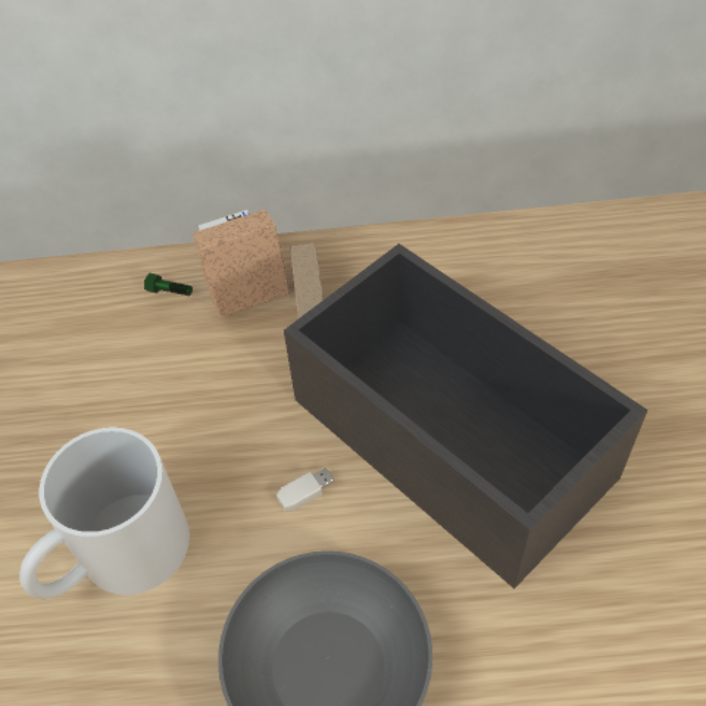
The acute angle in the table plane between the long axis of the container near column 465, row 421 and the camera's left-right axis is 46 deg.
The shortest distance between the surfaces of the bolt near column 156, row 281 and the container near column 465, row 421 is 14.7 cm.
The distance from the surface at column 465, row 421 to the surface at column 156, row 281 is 29.9 cm.
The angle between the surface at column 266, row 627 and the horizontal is 36 deg.
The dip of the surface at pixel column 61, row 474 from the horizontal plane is 90 deg.
